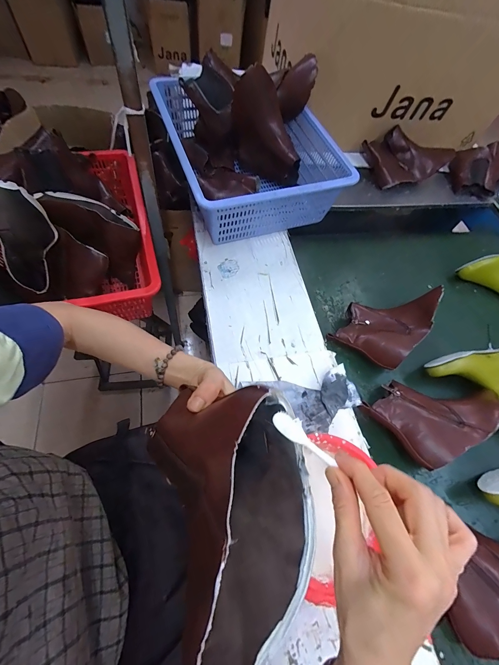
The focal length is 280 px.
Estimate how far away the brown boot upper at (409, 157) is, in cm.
88.6
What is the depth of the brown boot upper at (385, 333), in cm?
61.4
